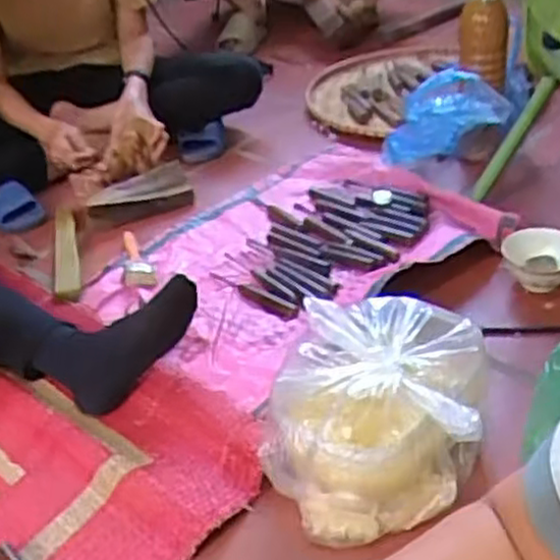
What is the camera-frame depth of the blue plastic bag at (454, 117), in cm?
129.9
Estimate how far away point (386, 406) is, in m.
0.783
